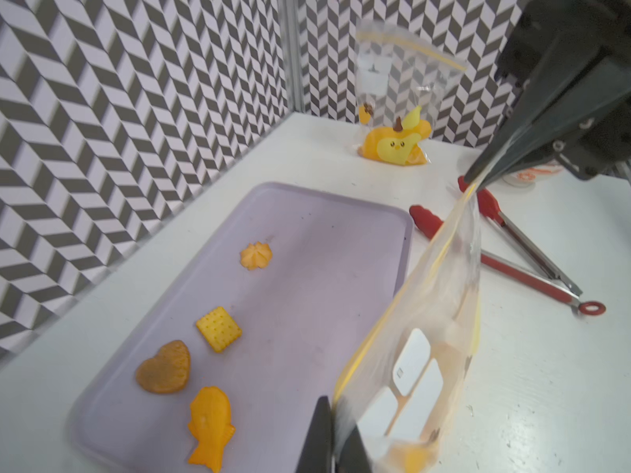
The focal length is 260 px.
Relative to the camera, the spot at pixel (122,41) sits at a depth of 36.0 centimetres.
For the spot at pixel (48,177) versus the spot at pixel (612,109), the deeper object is the spot at pixel (48,177).
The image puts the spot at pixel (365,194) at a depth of 46.6 centimetres.
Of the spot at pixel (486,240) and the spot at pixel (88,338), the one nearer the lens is the spot at pixel (88,338).
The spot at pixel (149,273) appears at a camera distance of 35.9 centimetres.
